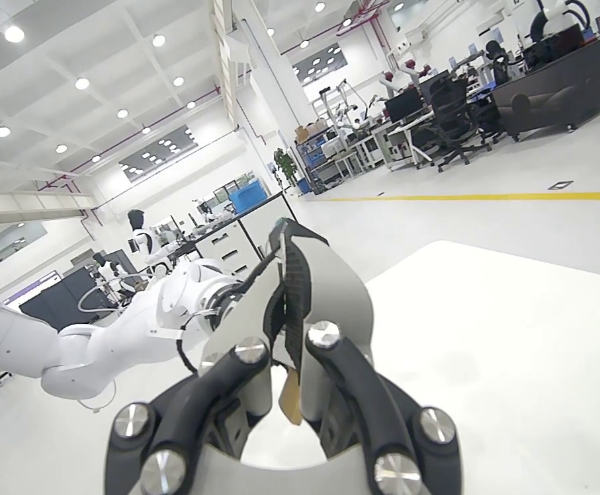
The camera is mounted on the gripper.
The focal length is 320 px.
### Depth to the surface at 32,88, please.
Roughly 3989 millimetres.

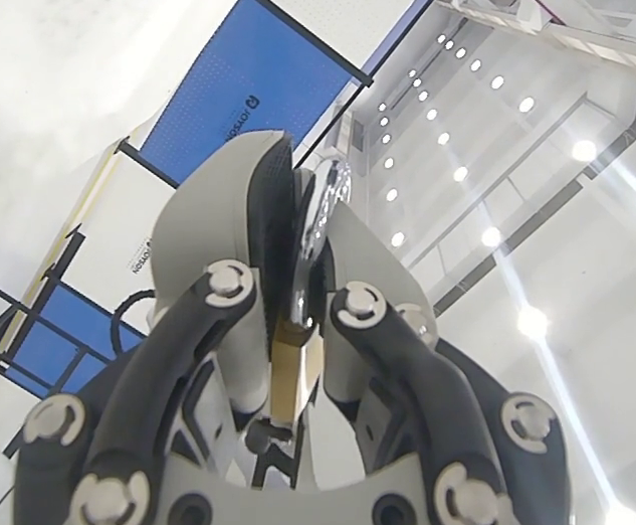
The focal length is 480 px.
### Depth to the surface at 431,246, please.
Roughly 9224 millimetres.

